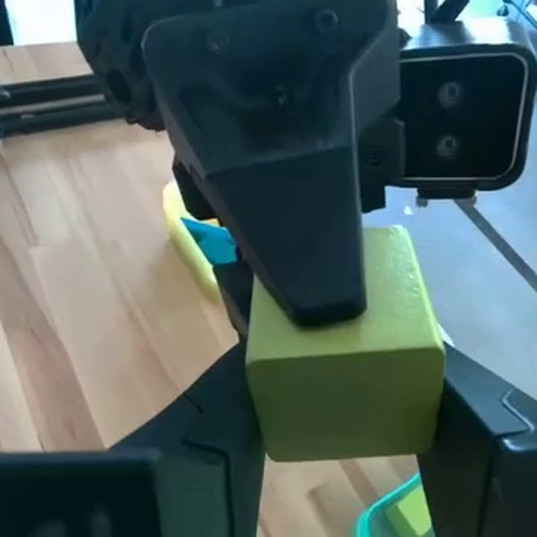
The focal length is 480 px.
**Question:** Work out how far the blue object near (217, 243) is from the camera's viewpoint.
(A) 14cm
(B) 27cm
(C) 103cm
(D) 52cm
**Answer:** (D)

